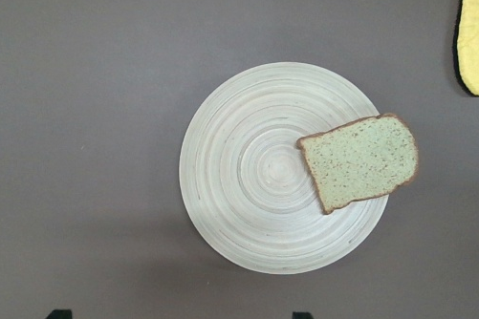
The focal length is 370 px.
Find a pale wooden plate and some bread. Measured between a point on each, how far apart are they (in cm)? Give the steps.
Pale wooden plate: at (257, 189), depth: about 54.8 cm
Bread: at (359, 161), depth: about 50.5 cm
Offset across the image: about 14.0 cm
Depth offset = 54.8 - 50.5 = 4.3 cm
Distance = sqrt(offset across the image^2 + depth offset^2) = sqrt(14.0^2 + 4.3^2) = 14.6 cm
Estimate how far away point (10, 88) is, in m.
0.534
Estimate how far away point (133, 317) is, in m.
0.573
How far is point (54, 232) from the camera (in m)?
0.558
